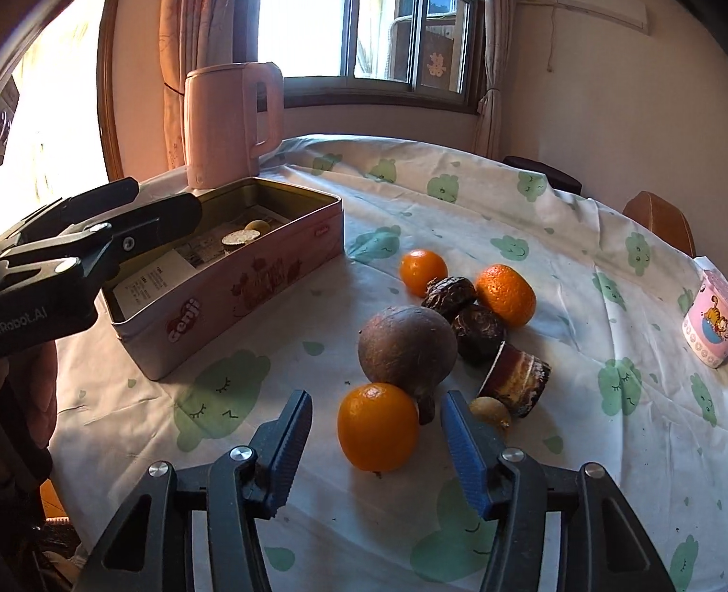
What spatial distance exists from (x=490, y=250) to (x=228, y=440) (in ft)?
0.91

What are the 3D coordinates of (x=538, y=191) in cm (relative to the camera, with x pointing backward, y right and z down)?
(-32.7, 23.2, -14.5)

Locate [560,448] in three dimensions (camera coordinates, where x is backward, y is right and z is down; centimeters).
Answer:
(-11.8, 10.8, 8.1)

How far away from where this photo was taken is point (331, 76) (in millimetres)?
1153

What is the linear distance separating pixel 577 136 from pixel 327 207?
8.100ft

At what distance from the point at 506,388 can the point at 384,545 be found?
0.09 meters

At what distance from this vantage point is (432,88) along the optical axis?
5.222 feet

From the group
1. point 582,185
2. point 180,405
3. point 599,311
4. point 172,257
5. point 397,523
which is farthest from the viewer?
point 582,185

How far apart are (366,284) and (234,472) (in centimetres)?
17.3

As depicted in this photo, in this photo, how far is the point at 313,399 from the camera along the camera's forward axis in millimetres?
145

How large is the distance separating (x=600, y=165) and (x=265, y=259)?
2511mm

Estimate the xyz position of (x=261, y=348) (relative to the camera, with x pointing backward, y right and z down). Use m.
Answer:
(-0.171, -0.063, 0.032)

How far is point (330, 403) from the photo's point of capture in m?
0.14

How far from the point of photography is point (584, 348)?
174 millimetres

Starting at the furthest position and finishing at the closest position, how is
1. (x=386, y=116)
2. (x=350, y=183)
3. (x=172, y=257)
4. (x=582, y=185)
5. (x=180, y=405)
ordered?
(x=582, y=185), (x=386, y=116), (x=350, y=183), (x=172, y=257), (x=180, y=405)

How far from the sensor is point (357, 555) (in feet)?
0.28

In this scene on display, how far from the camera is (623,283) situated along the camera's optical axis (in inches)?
9.99

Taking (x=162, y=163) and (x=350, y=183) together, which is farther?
(x=162, y=163)

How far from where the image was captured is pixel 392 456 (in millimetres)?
105

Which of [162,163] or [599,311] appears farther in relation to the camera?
[162,163]

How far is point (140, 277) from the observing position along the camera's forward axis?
0.23 m

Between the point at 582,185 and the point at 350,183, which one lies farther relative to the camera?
the point at 582,185

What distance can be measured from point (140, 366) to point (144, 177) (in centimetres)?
109.3
